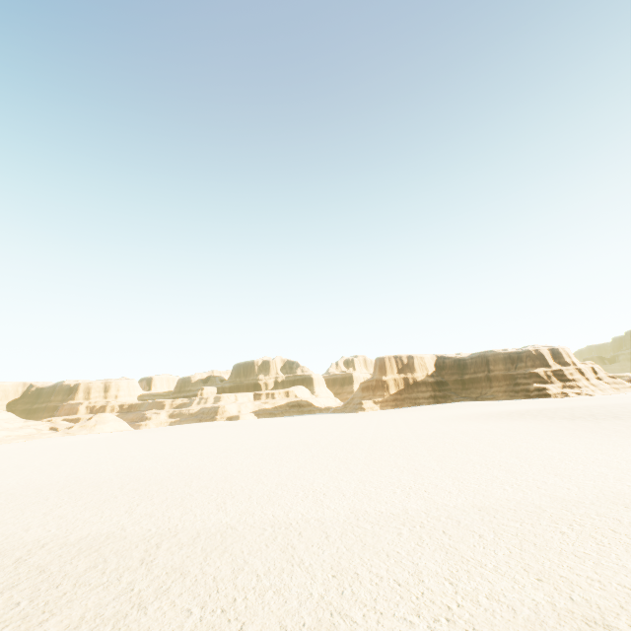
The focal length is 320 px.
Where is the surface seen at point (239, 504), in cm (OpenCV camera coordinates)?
(-280, 692, 1157)

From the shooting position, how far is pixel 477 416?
140 ft

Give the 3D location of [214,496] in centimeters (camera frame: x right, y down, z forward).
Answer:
(-414, 741, 1293)

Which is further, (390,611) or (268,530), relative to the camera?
(268,530)

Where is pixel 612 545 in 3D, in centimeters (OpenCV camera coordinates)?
(620, 480, 658)

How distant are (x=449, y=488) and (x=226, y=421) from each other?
251 ft

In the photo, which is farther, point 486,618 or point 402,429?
point 402,429

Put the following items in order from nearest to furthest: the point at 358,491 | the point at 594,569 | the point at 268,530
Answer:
the point at 594,569 < the point at 268,530 < the point at 358,491

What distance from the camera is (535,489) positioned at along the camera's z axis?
10555 mm

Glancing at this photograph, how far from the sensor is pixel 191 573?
6836 millimetres

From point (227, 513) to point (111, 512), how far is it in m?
4.88

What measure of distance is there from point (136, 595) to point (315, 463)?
12928 mm

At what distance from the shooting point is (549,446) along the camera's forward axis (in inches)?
704

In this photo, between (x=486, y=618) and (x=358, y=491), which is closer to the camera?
(x=486, y=618)

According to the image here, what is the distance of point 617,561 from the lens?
19.7ft

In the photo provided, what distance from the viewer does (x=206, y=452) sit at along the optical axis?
27.7 m

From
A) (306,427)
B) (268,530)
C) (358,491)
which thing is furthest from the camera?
(306,427)

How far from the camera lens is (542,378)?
76.6m

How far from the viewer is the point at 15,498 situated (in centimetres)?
1552

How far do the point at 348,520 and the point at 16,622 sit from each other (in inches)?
285

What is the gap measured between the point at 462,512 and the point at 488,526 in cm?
117

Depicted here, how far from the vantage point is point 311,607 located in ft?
17.6

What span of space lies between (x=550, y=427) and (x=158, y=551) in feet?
96.3
